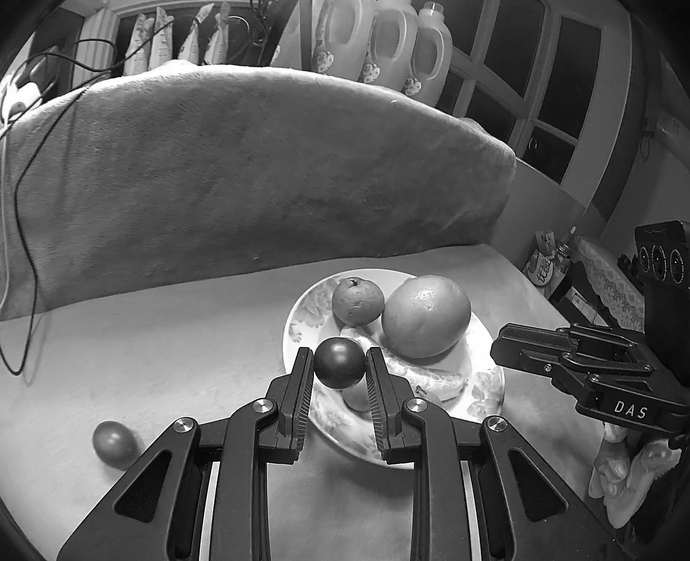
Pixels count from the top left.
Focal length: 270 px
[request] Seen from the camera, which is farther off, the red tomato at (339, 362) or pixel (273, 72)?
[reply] Pixel (273, 72), it's more distant.
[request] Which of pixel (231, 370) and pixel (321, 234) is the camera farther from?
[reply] Pixel (321, 234) is further.
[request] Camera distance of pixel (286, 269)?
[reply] The depth is 27.0 cm.
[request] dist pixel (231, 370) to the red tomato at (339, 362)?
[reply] Around 10.5 cm, point to point.
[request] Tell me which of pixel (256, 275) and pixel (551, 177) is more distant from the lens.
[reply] Pixel (551, 177) is farther.
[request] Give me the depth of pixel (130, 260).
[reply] Pixel (130, 260) sits about 17.8 cm away.
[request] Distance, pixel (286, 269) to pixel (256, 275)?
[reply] About 3.2 cm.
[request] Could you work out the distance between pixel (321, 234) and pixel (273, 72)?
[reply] About 16.3 cm, straight-line.
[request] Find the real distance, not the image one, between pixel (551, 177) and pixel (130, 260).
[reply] About 213.5 cm.
